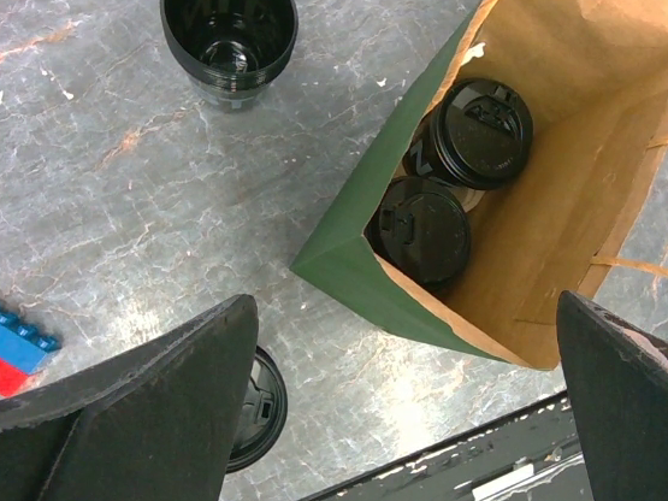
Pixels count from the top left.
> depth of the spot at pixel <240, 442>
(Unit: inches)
15.7in.
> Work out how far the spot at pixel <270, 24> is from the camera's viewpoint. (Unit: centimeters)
41.0cm.
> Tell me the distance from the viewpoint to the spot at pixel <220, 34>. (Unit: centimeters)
44.1cm.
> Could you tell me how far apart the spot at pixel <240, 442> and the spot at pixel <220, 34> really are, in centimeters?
32.3cm.
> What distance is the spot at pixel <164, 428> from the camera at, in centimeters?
9.9cm.
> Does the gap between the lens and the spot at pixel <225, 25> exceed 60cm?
No.
